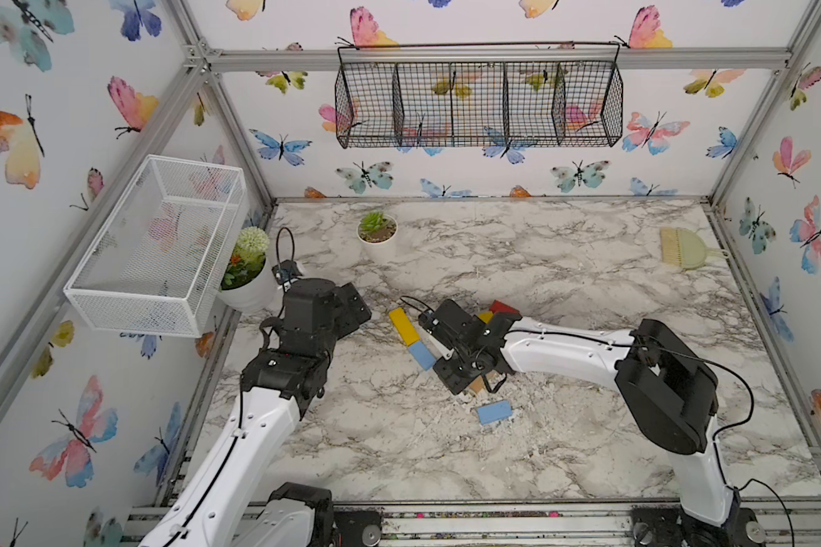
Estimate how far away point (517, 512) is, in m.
0.786
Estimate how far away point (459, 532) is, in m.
0.767
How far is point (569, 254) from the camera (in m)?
1.123
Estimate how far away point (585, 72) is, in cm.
95.6
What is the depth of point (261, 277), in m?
0.939
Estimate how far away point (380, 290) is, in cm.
105.8
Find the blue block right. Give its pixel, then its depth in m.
(498, 410), 0.880 m
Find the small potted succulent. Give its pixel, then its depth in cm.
(376, 231), 105.6 cm
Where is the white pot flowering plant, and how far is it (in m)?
(248, 279), 0.959 m
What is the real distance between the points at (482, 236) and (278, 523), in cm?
73.1
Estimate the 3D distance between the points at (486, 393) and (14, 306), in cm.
70.5
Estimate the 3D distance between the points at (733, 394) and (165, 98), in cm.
120.0
